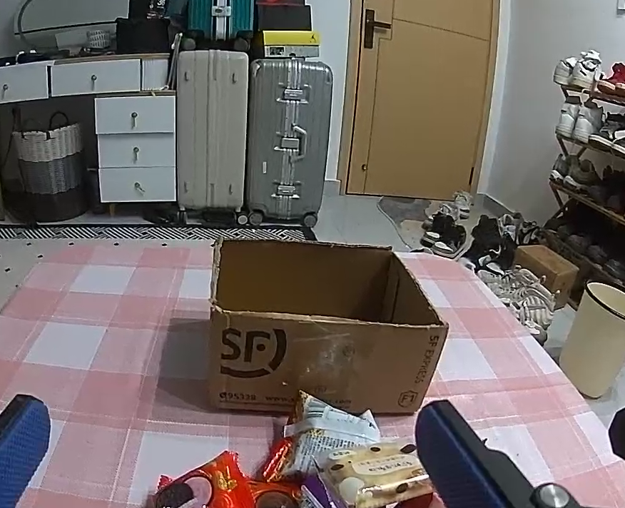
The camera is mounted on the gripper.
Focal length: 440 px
distant one of the spot at pixel <281, 474>, the spot at pixel <287, 28>	the spot at pixel <287, 28>
the spot at pixel <563, 38> vs the spot at pixel <393, 26> farther	the spot at pixel <393, 26>
the spot at pixel <143, 338> depth estimate	0.46 m
distance between the spot at pixel <281, 474> and the spot at pixel <563, 38>	2.54 m
camera distance difference the spot at pixel <594, 220> vs the spot at pixel <263, 349>	1.32 m
